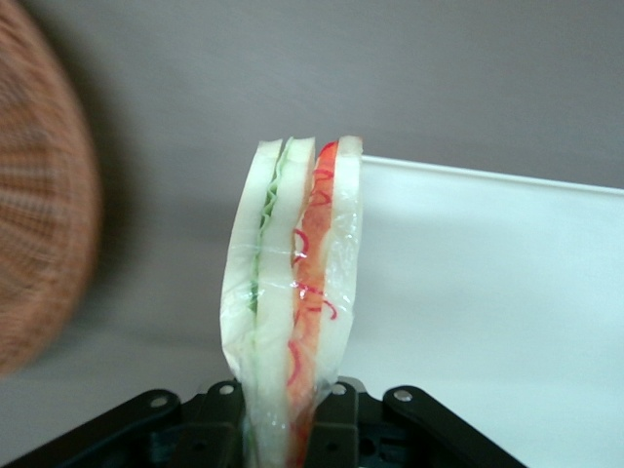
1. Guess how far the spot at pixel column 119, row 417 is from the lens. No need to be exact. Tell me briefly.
Close to 4 inches.
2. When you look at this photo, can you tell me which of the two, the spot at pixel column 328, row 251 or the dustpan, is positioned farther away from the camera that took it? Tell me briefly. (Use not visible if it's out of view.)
not visible
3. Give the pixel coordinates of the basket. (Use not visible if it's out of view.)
column 38, row 224
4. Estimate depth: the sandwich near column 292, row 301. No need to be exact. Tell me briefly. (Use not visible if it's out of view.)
That's 5 inches.
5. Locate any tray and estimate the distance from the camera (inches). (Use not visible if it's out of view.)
column 487, row 323, 12 inches
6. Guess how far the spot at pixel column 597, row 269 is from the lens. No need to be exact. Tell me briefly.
11 inches or so.
